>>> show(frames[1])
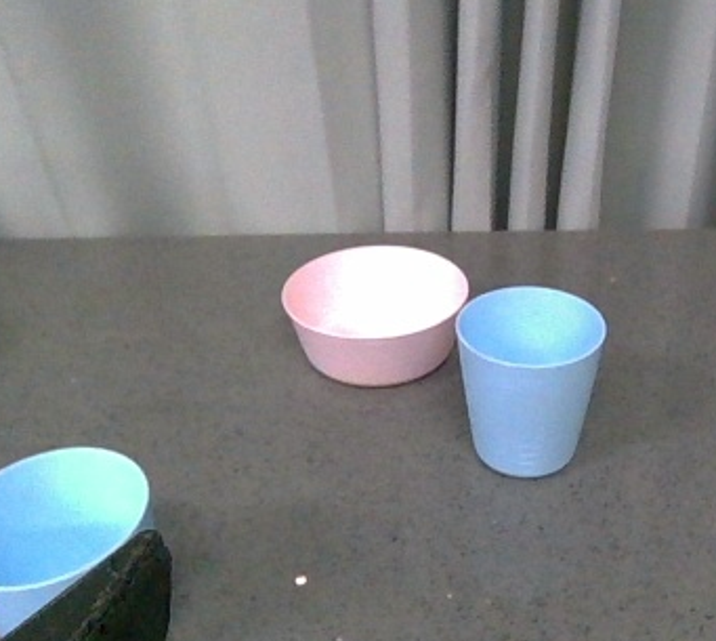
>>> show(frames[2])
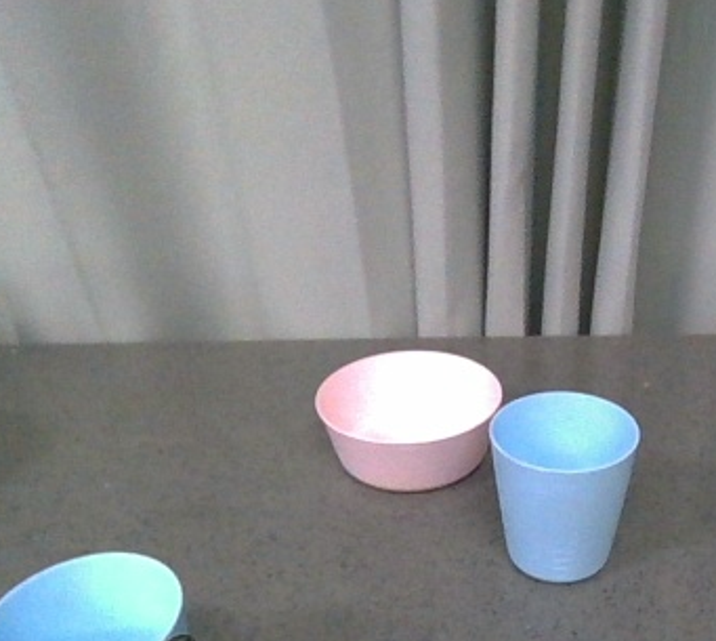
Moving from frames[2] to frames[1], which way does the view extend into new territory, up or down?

down

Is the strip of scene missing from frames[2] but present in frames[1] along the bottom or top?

bottom

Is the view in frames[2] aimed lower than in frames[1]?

no

